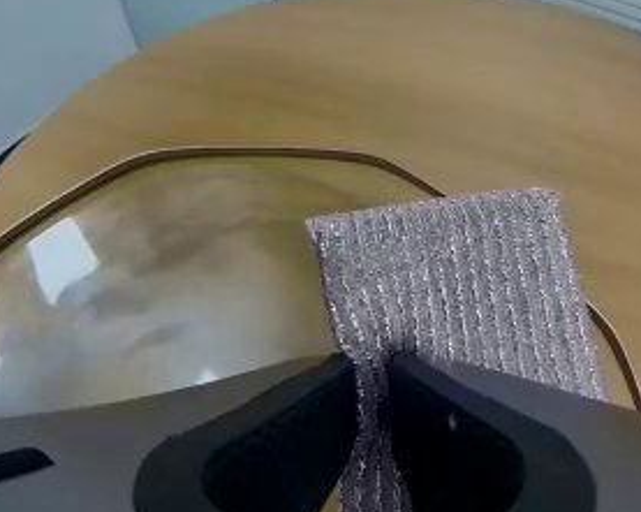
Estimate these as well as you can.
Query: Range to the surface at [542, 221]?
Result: 0.112 m
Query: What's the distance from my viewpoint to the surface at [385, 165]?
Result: 0.251 m
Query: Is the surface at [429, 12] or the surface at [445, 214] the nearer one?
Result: The surface at [445, 214]
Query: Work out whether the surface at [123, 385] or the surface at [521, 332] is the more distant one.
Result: The surface at [123, 385]
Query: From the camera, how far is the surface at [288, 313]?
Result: 0.196 m
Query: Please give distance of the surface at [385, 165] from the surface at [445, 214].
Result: 0.145 m
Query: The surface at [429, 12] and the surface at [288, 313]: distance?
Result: 0.483 m
